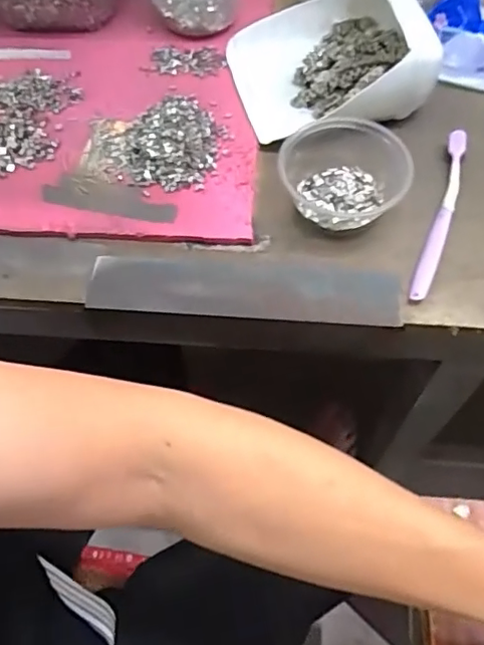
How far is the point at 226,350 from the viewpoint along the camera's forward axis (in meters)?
0.511

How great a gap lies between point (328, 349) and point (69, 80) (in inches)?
14.69

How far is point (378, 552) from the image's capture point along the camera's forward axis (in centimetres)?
28.8

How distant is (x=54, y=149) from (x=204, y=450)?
35.3 centimetres

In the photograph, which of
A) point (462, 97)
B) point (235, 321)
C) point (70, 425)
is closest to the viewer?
point (70, 425)

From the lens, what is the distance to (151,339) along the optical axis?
49.6 centimetres

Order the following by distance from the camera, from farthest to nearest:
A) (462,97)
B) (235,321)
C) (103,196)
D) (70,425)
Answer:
(462,97) > (103,196) > (235,321) > (70,425)

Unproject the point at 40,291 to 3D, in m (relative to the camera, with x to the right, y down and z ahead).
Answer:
(-0.163, -0.025, 0.463)

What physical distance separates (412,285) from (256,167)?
0.179 metres

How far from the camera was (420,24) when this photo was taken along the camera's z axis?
47.0 cm

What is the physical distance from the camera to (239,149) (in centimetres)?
51.6

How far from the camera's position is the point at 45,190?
1.636 ft

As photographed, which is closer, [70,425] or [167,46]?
[70,425]

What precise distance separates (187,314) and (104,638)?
0.258 metres

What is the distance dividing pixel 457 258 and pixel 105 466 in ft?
1.097

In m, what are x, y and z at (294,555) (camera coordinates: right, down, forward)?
(0.027, 0.117, 0.298)

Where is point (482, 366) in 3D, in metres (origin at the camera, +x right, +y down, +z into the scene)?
(0.213, 0.038, 0.503)

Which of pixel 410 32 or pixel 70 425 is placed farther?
pixel 410 32

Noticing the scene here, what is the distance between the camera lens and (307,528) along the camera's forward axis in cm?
29.1

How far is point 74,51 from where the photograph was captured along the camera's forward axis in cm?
59.5

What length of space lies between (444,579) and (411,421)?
0.355m

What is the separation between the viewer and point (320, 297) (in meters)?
0.441

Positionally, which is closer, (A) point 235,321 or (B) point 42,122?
(A) point 235,321
